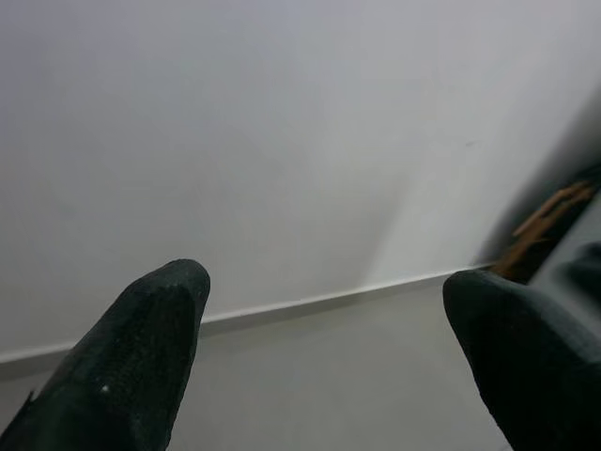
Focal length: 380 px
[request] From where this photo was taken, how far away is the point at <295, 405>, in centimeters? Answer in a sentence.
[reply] The range from the camera to the point at <295, 405> is 85.0cm.
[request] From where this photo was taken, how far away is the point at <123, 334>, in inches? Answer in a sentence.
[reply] In this image, the depth of the point at <123, 334> is roughly 2.5in.
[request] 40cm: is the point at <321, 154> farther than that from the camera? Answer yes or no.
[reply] Yes.
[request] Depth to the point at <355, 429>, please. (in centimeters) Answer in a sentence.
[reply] The estimated depth of the point at <355, 429> from the camera is 85.8cm.
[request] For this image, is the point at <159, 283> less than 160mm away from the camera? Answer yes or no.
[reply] Yes.
